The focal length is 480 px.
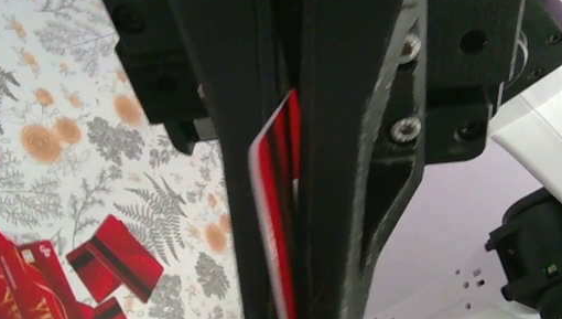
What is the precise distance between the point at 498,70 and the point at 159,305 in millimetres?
444

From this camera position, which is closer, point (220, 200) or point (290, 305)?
point (290, 305)

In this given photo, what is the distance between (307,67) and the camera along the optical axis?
0.08 meters

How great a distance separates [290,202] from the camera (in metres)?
0.07

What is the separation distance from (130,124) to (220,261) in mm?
205

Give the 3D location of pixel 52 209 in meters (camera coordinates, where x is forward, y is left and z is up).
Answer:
(0.433, 0.209, -0.046)

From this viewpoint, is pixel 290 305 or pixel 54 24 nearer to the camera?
pixel 290 305

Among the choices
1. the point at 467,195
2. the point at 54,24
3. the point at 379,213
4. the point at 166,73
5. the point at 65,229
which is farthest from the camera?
the point at 467,195

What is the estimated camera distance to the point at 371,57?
0.266 ft

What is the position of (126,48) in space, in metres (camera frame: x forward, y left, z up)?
(0.120, 0.038, 0.027)

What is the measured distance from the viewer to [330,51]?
0.269ft

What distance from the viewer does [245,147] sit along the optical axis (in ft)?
0.25

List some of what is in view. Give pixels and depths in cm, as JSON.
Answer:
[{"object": "card", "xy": [276, 219], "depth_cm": 6.6}]

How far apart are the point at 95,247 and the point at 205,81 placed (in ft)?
1.36

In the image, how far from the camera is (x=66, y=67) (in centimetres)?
53.2

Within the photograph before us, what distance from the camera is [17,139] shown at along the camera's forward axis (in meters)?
0.43

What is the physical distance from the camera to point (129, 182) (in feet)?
1.75
